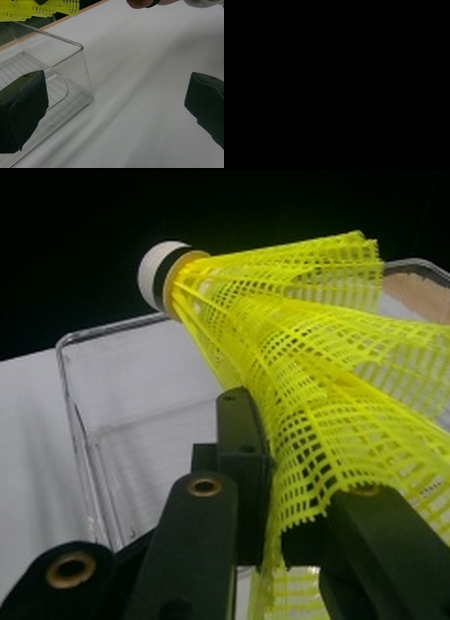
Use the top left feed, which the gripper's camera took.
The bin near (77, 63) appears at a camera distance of 155 millimetres.
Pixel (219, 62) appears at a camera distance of 237 millimetres.
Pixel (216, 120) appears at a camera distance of 73 millimetres.
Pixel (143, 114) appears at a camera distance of 181 millimetres.
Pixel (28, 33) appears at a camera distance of 247 millimetres.
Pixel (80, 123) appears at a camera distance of 181 millimetres.
